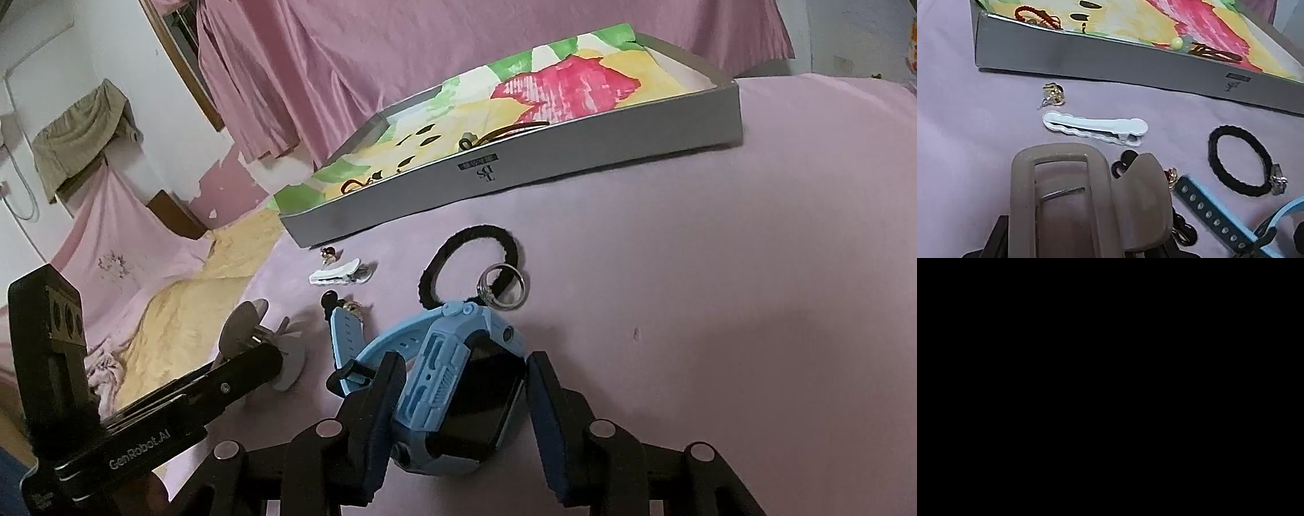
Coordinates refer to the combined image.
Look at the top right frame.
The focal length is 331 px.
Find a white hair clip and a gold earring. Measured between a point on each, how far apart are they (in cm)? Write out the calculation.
White hair clip: at (1095, 126), depth ≈ 18.0 cm
Gold earring: at (1053, 94), depth ≈ 19.3 cm
Gap in the image plane ≈ 3.1 cm
Depth gap = 19.3 - 18.0 = 1.3 cm
Straight-line distance = √(gap in the image plane² + depth gap²) = √(3.1² + 1.3²) = 3.4 cm
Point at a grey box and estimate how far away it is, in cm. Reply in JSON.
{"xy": [1141, 73], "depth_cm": 21.3}
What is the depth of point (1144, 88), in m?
0.23
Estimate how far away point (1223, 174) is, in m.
0.19
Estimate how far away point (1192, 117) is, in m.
0.22
